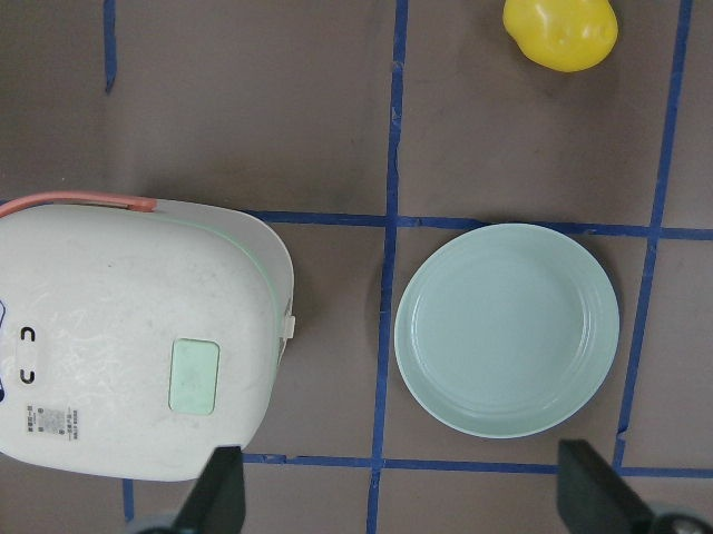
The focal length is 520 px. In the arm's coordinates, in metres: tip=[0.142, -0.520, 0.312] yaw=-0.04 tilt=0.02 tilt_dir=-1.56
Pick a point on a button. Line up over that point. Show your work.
Button: pixel (193, 375)
Going straight down, the gripper lands at: (372, 283)
Offset right in the picture: about -0.107 m
Offset up in the picture: about -0.021 m
Picture right, in the arm's axes = (cos(yaw), sin(yaw)) = (cos(-0.04), sin(-0.04)) = (0.999, -0.040)
Picture up, in the arm's axes = (-sin(yaw), cos(yaw)) = (0.040, 0.999)
Move = offset right * picture right + offset up * picture up = -0.107 * (0.999, -0.040) + (-0.021) * (0.040, 0.999) = (-0.108, -0.017) m
New position = tip + move = (0.142, -0.520) + (-0.108, -0.017) = (0.034, -0.537) m
Length of the move = sqrt((-0.108)^2 + (-0.017)^2) = 0.109 m
Lined up before moving (within 0.02 m)? 0.109 >= 0.02, so no
